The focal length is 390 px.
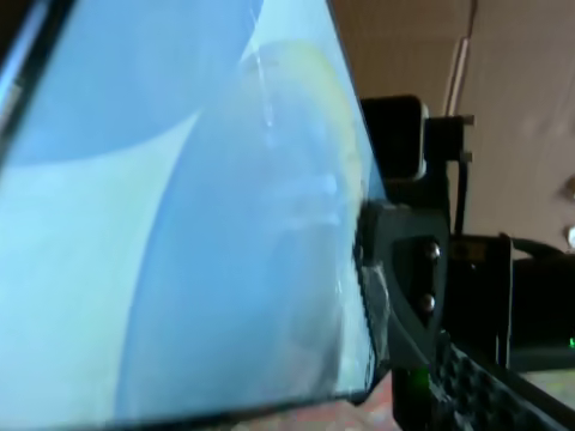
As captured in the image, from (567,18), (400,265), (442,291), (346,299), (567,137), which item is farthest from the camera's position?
(567,137)

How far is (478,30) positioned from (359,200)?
0.782 metres

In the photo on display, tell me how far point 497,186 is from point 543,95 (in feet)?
0.619

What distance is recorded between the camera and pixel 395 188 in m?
0.205

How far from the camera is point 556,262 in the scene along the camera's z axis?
0.224m

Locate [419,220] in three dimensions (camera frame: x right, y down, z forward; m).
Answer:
(0.047, 0.002, 0.143)

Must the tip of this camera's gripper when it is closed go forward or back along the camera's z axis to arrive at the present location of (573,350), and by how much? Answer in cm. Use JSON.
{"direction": "forward", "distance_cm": 11.9}

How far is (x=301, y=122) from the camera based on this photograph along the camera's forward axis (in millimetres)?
74

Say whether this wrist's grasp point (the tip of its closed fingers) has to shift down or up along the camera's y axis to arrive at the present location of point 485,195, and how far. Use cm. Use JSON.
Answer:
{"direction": "up", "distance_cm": 7.6}

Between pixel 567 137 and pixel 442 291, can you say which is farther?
pixel 567 137

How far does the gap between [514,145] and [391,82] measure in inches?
10.88

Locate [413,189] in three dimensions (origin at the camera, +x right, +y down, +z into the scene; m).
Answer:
(0.065, -0.013, 0.207)

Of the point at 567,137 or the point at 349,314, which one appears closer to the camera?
the point at 349,314

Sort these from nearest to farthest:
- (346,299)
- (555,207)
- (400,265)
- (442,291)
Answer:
(346,299)
(400,265)
(442,291)
(555,207)

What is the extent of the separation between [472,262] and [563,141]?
2.527 feet

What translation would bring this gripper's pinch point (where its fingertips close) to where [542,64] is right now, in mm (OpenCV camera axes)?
(471, -311, 645)

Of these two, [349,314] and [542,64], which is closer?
[349,314]

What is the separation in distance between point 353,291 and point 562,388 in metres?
1.198

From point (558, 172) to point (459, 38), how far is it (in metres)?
0.336

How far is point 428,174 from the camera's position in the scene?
0.671 feet

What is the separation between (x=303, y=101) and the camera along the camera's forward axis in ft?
0.240

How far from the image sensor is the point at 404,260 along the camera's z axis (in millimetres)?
138

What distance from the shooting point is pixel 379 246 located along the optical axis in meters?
0.114

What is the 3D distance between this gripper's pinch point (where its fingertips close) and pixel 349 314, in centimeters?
3.5

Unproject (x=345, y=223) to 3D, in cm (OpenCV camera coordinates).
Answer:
(1.5, 0.2, 10.3)

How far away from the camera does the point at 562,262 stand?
223 mm

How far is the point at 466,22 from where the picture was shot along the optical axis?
73.3 cm
